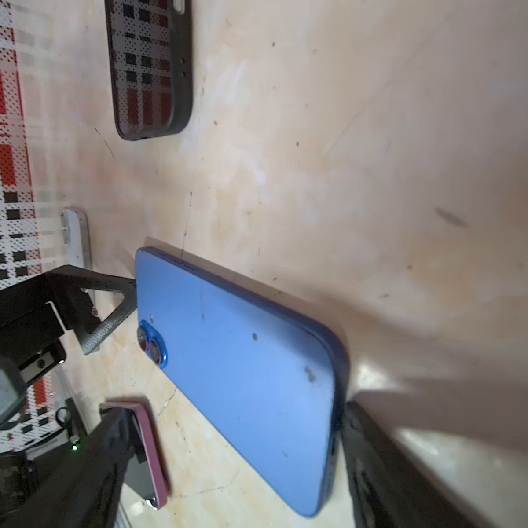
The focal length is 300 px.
The blue phone at <257, 364> to the right of fingertips?
=> Yes
Sideways direction to move the gripper away from the black case at <148, 30>?
=> Right
In image coordinates, must the black case at <148, 30> move up or down to reach the blue phone at <257, 364>?
=> Down
